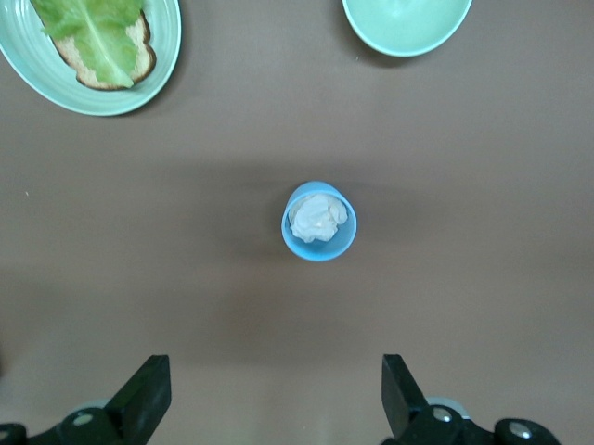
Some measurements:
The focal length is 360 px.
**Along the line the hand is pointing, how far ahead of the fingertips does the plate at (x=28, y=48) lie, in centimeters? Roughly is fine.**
Still 25 cm.

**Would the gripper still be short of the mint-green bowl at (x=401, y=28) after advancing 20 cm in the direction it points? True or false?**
True.

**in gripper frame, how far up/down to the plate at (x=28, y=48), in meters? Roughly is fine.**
The gripper should go 0.24 m up.

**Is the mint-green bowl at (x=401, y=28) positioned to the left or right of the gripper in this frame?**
It's right for the mint-green bowl at (x=401, y=28).

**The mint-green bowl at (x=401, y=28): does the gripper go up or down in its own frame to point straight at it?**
Move the gripper up.

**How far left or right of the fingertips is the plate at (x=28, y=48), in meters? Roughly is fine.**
Something like 0.29 m left.

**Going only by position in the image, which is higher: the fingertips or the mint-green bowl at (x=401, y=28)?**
In the image, the mint-green bowl at (x=401, y=28) appears higher than the fingertips.

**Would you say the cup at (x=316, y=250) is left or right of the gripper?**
Going by the photo, right.

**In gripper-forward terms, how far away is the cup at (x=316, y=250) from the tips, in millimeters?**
249 mm more.

